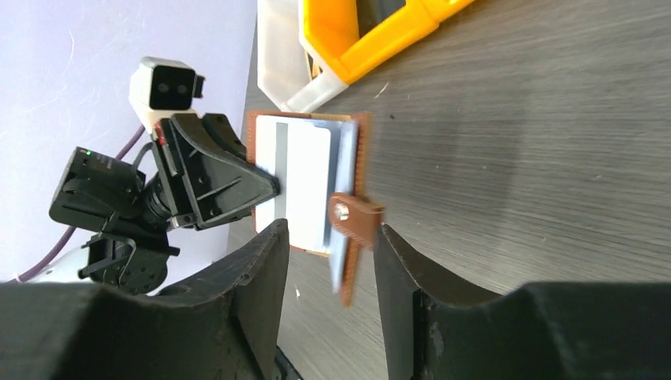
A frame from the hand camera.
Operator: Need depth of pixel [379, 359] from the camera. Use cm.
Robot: around 33.7 cm
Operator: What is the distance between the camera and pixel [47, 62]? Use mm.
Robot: around 576 mm
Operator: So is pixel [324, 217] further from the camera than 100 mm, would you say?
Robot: yes
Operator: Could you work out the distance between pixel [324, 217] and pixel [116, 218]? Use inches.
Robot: around 9.1 in
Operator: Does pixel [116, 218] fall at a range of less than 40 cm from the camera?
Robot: yes
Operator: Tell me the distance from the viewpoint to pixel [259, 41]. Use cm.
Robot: around 44.1 cm
